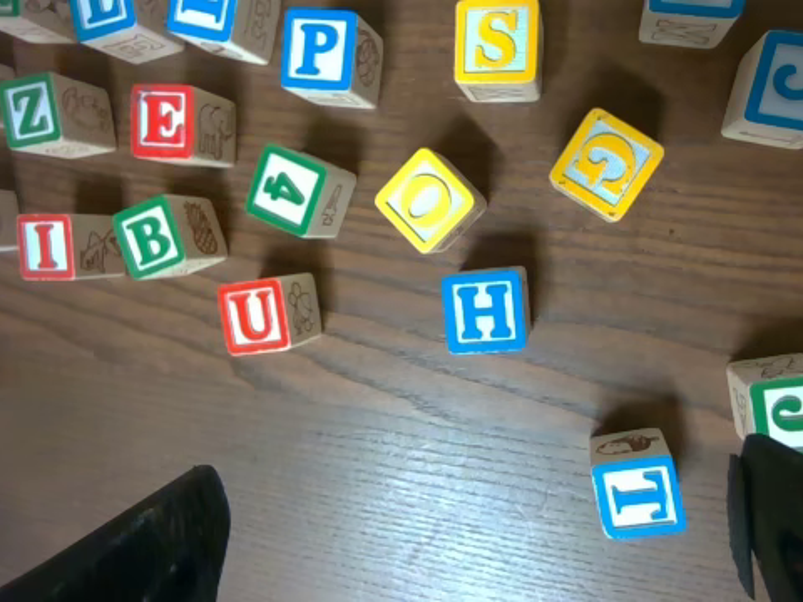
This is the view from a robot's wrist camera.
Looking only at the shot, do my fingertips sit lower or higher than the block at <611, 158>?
Lower.
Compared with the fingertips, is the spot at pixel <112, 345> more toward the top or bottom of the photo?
Top.
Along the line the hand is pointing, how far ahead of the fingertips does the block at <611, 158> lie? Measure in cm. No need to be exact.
12 centimeters.
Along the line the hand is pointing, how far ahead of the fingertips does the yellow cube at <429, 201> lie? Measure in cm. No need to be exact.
13 centimeters.
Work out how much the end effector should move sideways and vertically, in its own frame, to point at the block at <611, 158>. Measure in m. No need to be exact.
0.05 meters to the right; 0.04 meters up.
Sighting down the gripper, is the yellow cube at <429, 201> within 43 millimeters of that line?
Yes.
